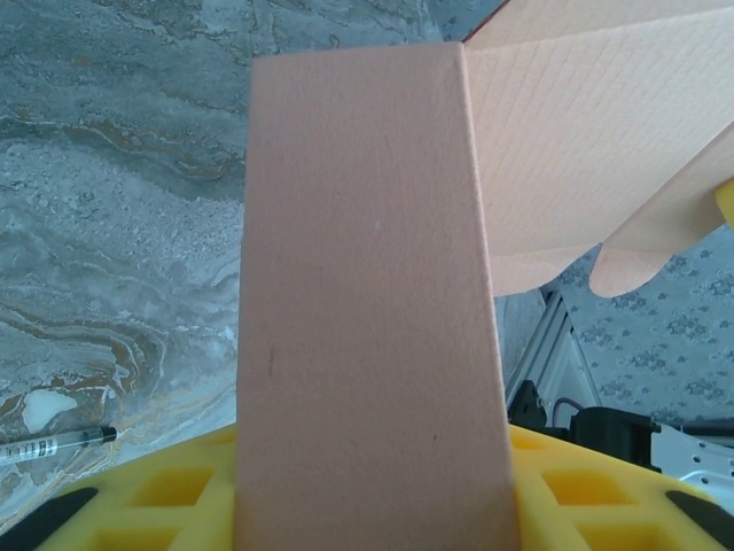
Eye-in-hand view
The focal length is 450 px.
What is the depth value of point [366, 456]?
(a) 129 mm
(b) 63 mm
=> b
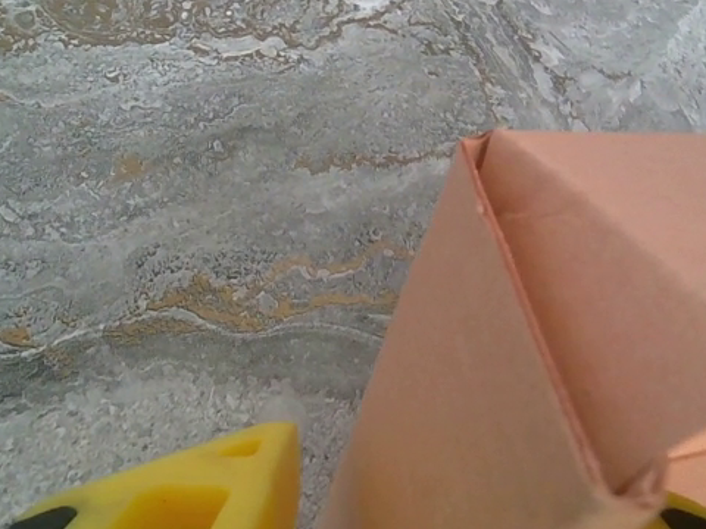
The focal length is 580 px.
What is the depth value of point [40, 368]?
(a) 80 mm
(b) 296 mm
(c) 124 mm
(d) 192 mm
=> c
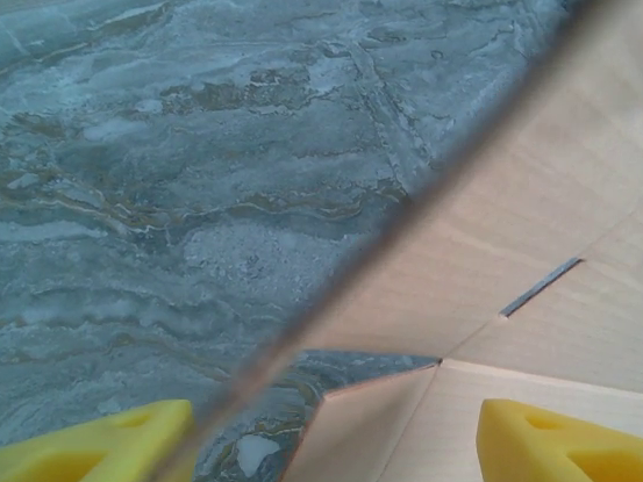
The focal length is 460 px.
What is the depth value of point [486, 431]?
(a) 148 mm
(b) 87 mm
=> b
